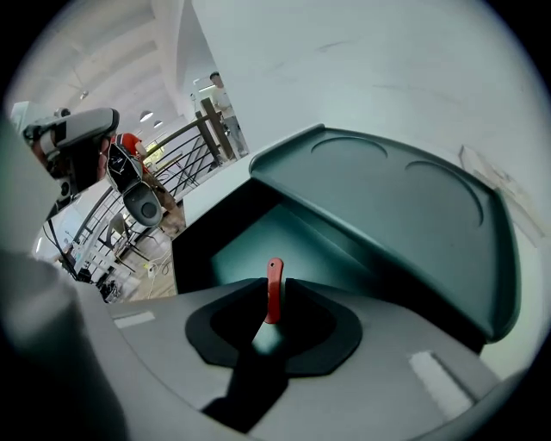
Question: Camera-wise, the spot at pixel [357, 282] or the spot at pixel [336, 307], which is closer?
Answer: The spot at pixel [336, 307]

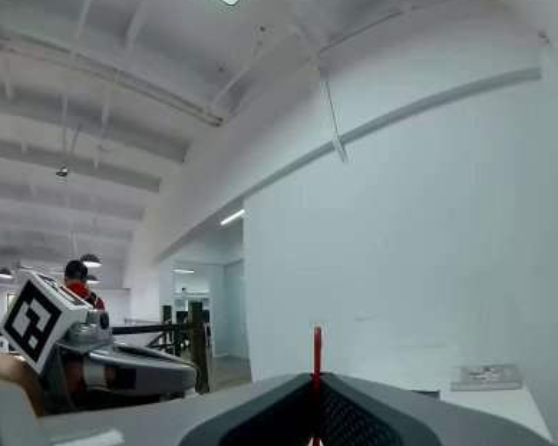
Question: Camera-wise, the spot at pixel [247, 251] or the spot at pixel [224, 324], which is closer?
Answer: The spot at pixel [247, 251]

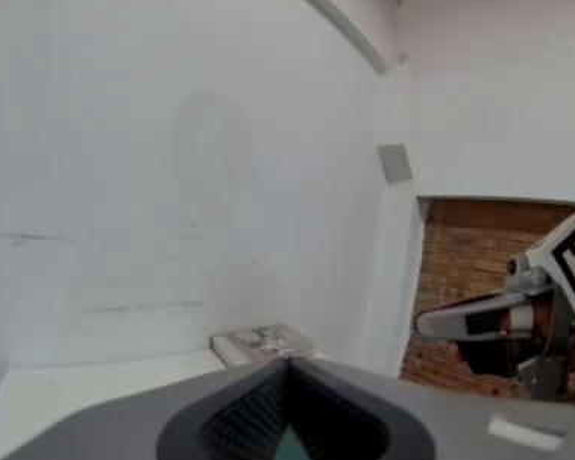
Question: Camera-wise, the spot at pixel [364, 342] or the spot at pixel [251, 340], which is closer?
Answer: The spot at pixel [251, 340]

